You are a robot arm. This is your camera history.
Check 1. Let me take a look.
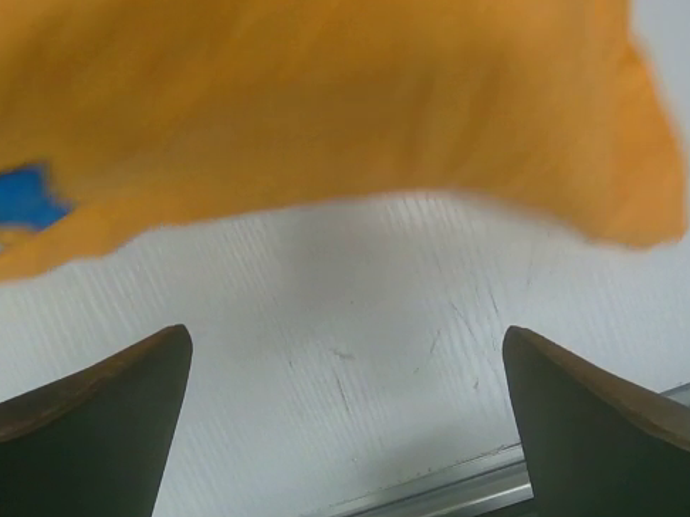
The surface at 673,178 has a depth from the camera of 28.8 centimeters.
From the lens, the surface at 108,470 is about 10.0 centimeters away.
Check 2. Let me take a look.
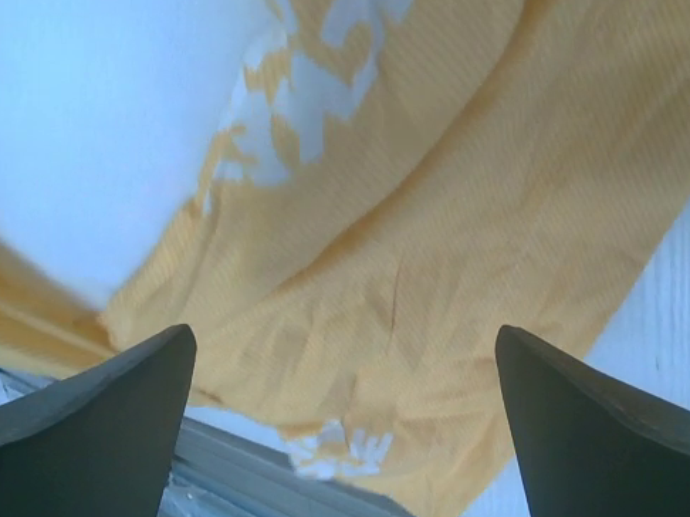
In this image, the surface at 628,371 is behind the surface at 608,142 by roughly 3.4 centimeters.
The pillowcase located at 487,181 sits 21.5 centimeters from the camera.
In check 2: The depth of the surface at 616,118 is 19.6 centimeters.
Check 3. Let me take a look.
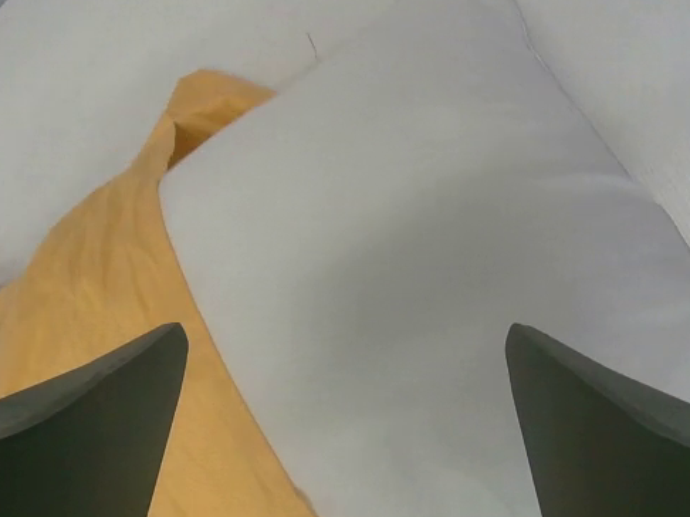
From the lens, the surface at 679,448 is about 7.1 centimeters away.
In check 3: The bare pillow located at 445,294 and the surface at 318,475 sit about 9.6 centimeters from each other.
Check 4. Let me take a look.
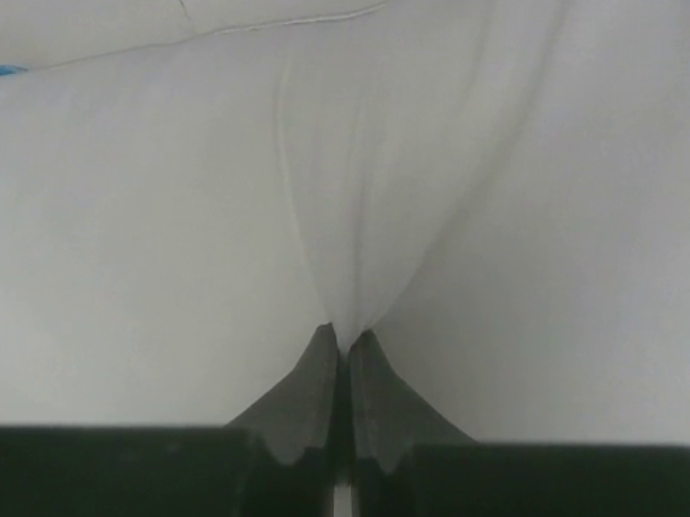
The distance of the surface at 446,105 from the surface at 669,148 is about 10.5 centimeters.
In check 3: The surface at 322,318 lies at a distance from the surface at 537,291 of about 9.4 centimeters.
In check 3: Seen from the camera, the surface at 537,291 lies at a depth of 23.8 centimeters.
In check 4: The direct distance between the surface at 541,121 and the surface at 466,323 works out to 10.2 centimeters.
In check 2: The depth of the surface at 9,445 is 7.0 centimeters.
